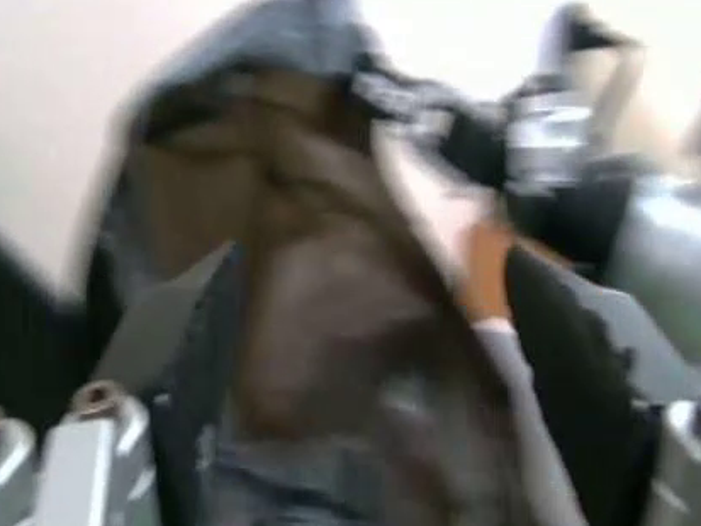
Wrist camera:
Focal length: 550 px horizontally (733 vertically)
<question>Next, the distance between the spot at pixel 53,111 and the spot at pixel 29,70.
A: 0.055 metres
B: 0.028 metres</question>
<answer>B</answer>
<question>Taking 0.3 metres as the threshold, is the spot at pixel 89,175 beyond it from the camera?
A: No
B: Yes</question>
<answer>B</answer>
<question>From the camera's point of view, is the spot at pixel 48,12 more than 0.3 metres away?
A: No
B: Yes</question>
<answer>B</answer>
<question>distance camera the spot at pixel 77,197
A: 0.449 metres
B: 0.980 metres
C: 2.140 metres</question>
<answer>A</answer>
